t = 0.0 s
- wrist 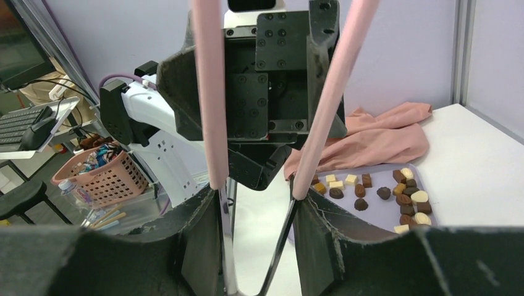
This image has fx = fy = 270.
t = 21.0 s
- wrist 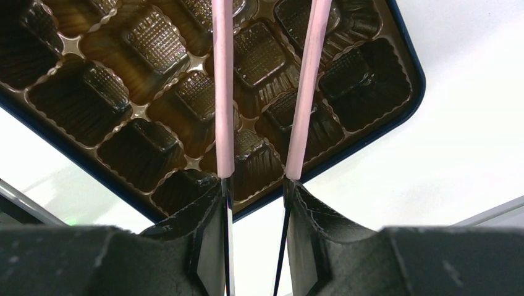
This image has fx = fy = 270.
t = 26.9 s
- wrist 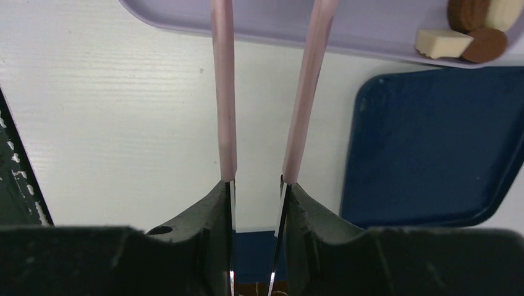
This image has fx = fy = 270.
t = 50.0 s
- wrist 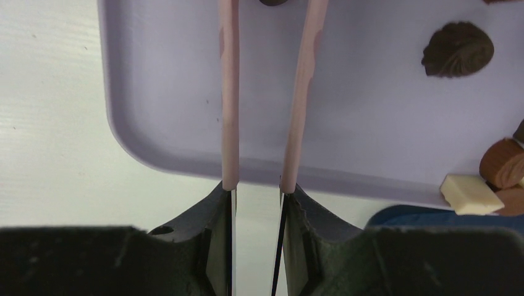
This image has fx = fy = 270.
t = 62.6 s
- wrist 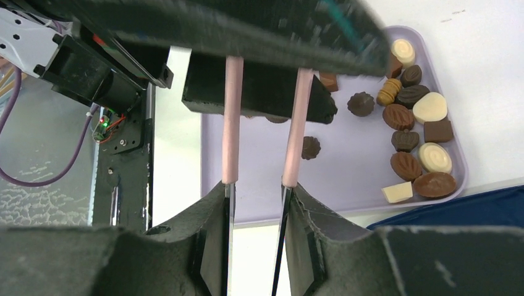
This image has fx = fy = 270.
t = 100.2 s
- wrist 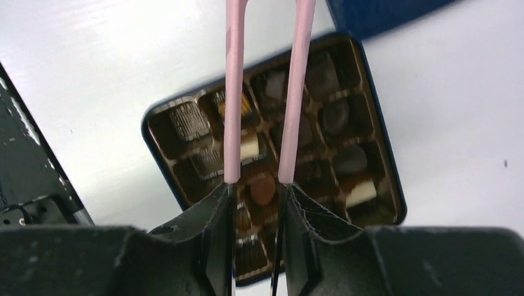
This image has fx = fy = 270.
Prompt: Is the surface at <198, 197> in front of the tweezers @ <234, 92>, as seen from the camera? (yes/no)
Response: no

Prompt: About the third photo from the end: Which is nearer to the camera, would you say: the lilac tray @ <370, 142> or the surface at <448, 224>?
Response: lilac tray @ <370, 142>

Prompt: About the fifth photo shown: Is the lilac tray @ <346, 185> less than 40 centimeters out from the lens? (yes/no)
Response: yes

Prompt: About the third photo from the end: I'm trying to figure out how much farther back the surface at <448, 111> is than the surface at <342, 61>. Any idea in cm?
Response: 2.3

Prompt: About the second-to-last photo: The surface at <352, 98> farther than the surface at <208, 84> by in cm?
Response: 17.5

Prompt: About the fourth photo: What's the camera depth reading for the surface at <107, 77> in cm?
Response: 12.6

